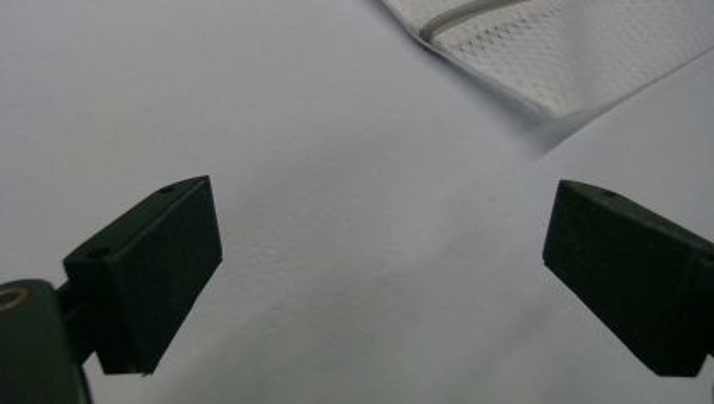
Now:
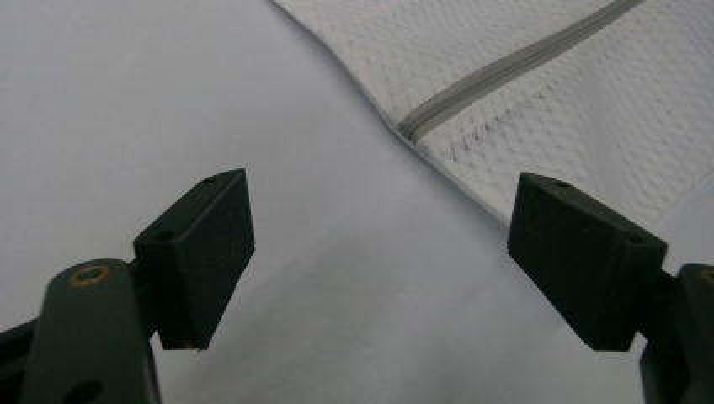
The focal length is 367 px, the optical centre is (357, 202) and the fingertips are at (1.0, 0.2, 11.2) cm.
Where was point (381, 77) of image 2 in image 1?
[408, 2]
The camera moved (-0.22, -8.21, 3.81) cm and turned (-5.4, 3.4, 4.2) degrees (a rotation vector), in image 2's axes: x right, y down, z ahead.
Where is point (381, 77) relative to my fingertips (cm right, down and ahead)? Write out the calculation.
Match in image 1: (408, 2)
Lens distortion: small
Corrected for the turn = (408, 2) rotated by (5.4, -3.4, -4.2) degrees = (371, -47)
Parallax in y = -47 - 77 = -124 px
Pixels from centre = -47 - 202 = -249 px
Depth = (focal length · move down - pixels from centre · move ahead) / parallax = (367 · (-8.21) - (-249) · 3.81) / (-124) = (-3013.07 - (-948.69)) / (-124) = -2064.38 / (-124) = 16.6 cm
Right of the camera = (x - centre x) · depth / focal length = (381 - 357) · 16.6 / 367 = 1.1 cm
Down from the camera = (y - centre y) · depth / focal length = (77 - 202) · 16.6 / 367 = -5.7 cm
Offset = (right, down, depth) - fingertips = (1.1, -5.7, 16.6) - (1.0, 0.2, 11.2) = (0.1, -5.9, 5.4) cm
Between the fingers? no
